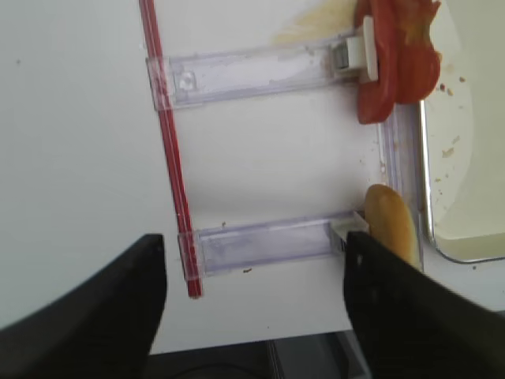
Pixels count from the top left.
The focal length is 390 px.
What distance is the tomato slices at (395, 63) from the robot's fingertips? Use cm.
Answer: Around 17.8cm, I'd say.
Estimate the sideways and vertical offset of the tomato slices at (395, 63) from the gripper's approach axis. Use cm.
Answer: The gripper should go 9.0cm to the right and 4.4cm up.
